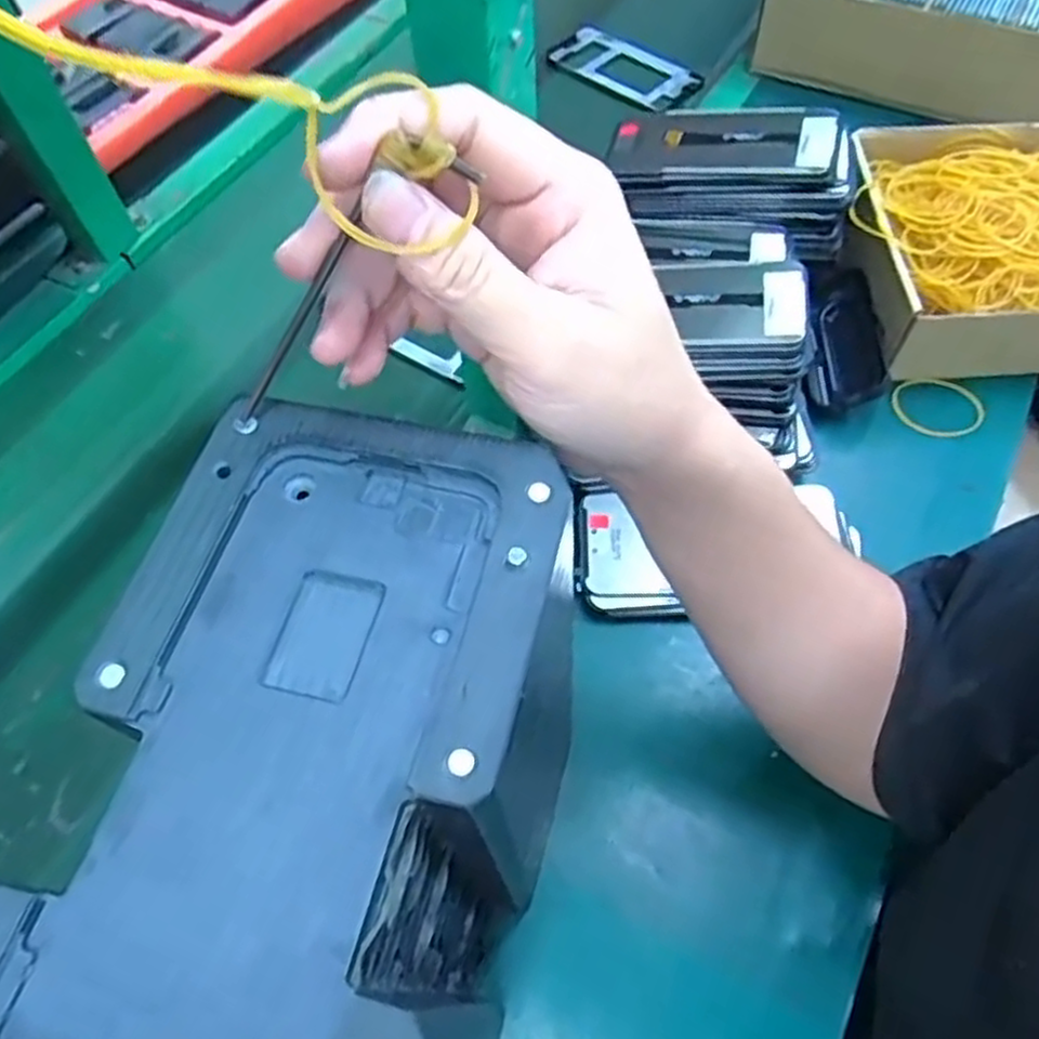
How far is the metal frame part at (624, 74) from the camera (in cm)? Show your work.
Opposite edges: (562, 41), (687, 98)
Real size ≈ 14.0 cm
Size in the image = √((687 - 562)² + (98 - 41)²) = 137 px
Focal length ≈ 780 px
Depth = focal length × real size / size in the image = 780 × 14.0 / 137 = 79.7 cm
